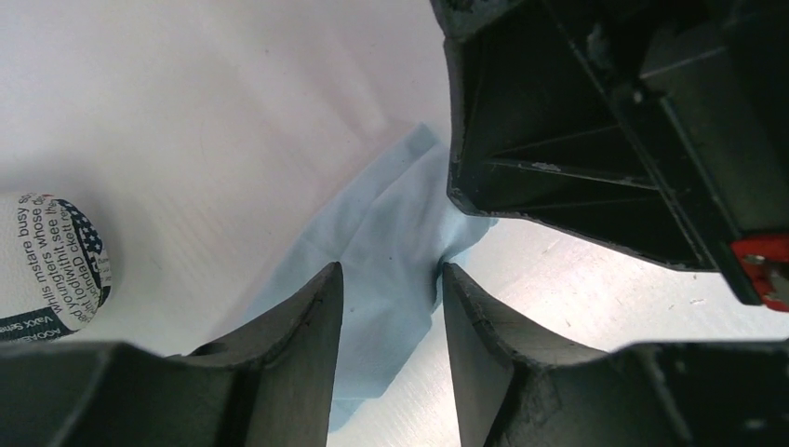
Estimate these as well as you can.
How far ahead of the fingertips, in the direction they point, is the light blue cloth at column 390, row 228? Use cm. Tell me briefly.

Still 2.3 cm.

